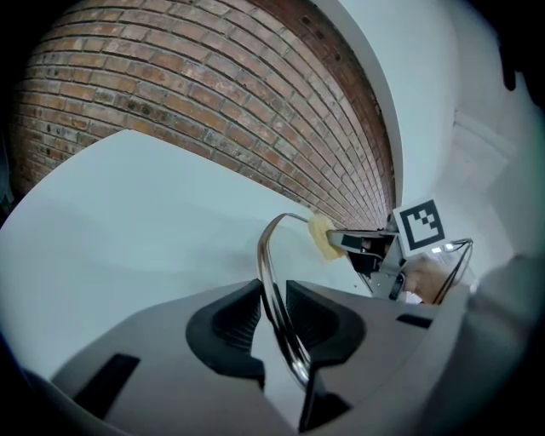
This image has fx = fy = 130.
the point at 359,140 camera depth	59.9 centimeters
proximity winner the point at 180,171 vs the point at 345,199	The point at 180,171
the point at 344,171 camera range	73.4 centimeters
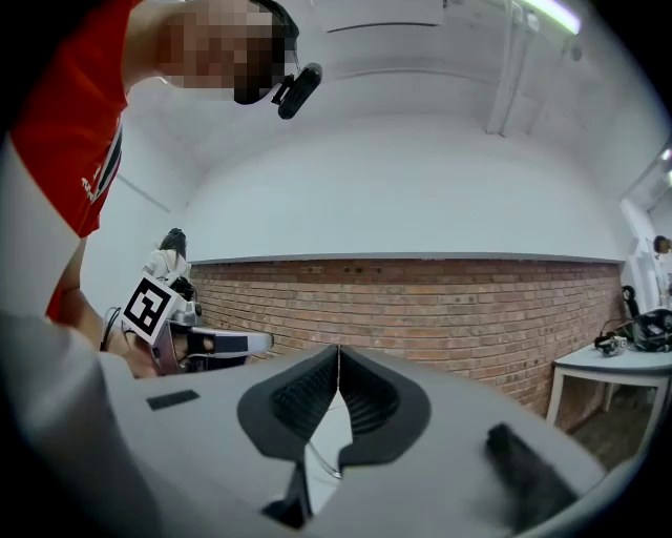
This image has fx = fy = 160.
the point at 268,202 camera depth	119.7 centimeters
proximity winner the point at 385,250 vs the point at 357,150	The point at 385,250
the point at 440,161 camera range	93.8 centimeters
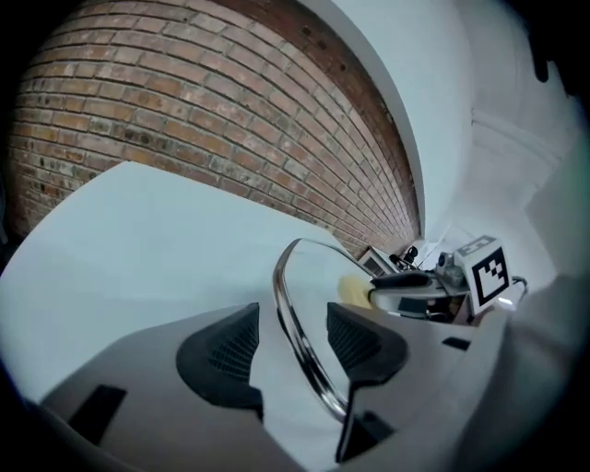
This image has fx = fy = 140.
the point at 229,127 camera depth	36.0 centimeters
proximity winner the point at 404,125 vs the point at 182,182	The point at 182,182
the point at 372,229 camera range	118.4 centimeters
